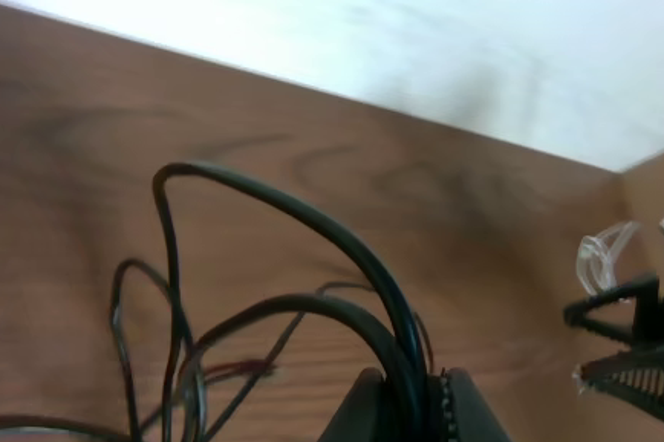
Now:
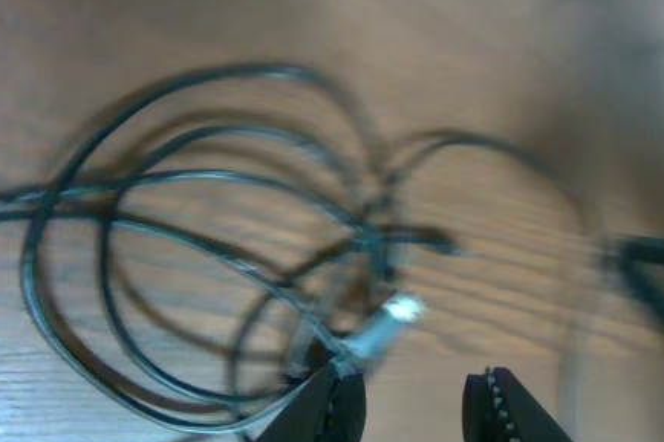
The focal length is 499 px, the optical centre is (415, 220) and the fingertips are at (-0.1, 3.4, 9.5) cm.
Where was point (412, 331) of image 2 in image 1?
out of view
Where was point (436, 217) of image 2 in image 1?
[249, 349]
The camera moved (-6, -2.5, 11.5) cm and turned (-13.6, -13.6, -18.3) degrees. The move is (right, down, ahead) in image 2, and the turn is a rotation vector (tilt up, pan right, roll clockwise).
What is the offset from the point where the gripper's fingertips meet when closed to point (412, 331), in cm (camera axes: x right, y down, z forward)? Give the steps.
In image 1: out of view, so can't triangulate
Estimated depth ≈ 29.9 cm
Right of the camera = (x − centre x) × depth ÷ focal length = (412 − 415) × 29.9 ÷ 499 = -0.2 cm
Down from the camera = (y − centre y) × depth ÷ focal length = (331 − 220) × 29.9 ÷ 499 = 6.7 cm
From the fingertips = (right, down, depth) − fingertips = (-0.2, 6.7, 29.9) − (-0.1, 3.4, 9.5) = (-0.1, 3.3, 20.4) cm
Would the fingertips close on that exact spot? no
